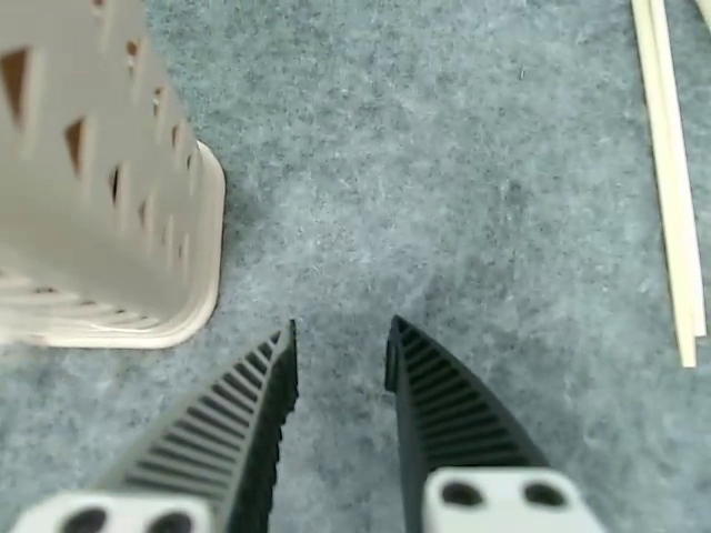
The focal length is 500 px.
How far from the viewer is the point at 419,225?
0.554 ft

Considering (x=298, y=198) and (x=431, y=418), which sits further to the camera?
(x=298, y=198)

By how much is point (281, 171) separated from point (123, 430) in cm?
9.5

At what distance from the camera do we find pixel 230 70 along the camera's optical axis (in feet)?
0.589

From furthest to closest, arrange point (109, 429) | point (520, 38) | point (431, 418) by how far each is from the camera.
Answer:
point (520, 38)
point (109, 429)
point (431, 418)

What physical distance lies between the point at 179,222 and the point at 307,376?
6.0 centimetres

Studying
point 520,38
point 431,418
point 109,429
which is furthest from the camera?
point 520,38

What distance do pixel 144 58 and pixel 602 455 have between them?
0.165 meters

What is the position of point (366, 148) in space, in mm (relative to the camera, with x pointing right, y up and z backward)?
(4, 42, -174)

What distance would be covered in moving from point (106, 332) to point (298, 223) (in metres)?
0.067

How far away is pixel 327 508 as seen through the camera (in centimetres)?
14.8

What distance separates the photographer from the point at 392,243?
16.7 cm

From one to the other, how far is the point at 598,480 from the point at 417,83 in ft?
0.472

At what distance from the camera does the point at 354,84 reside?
180 mm

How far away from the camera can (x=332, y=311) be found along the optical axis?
6.34 inches

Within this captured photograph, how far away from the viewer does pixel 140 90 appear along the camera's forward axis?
0.103 metres

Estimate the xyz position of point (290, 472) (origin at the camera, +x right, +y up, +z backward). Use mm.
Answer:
(-19, -61, -150)

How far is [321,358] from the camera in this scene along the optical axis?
15.8 cm

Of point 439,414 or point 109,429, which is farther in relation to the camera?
point 109,429

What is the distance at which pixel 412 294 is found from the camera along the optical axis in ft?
0.536

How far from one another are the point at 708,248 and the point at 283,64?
0.158 meters

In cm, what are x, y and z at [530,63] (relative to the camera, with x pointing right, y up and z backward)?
(6.4, 7.5, -18.3)
